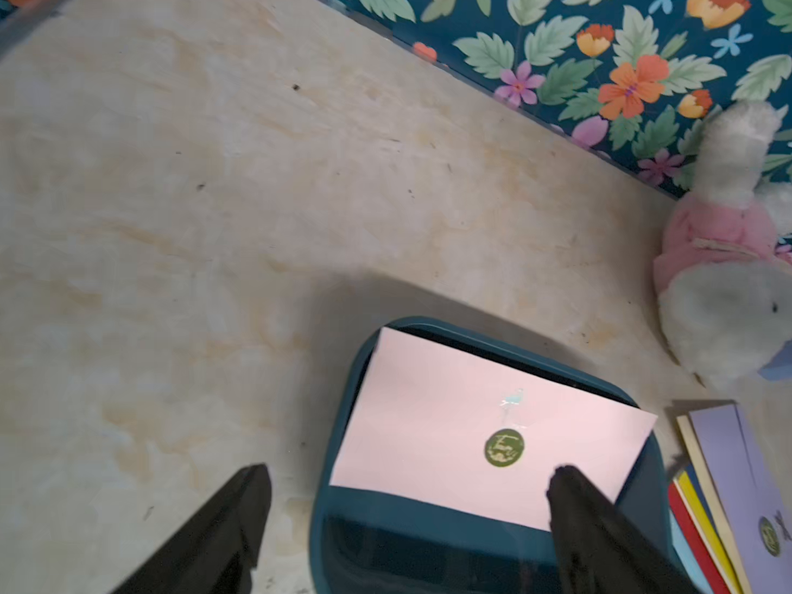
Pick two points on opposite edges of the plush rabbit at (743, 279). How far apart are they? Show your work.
True size ≈ 22.6 cm
Opposite edges: (698, 152), (771, 359)
Size in pixels = sqrt((771 - 698)^2 + (359 - 152)^2) = 219 px
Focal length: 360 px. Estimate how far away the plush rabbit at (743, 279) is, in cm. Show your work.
Depth = focal length * true size / size in pixels = 360 * 22.6 / 219 = 37.2 cm
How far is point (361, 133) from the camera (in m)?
0.373
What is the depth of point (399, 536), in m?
0.246
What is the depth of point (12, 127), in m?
0.259
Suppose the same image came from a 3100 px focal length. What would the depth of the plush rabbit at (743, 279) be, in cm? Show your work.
Depth = focal length * true size / size in pixels = 3100 * 22.6 / 219 = 319.9 cm
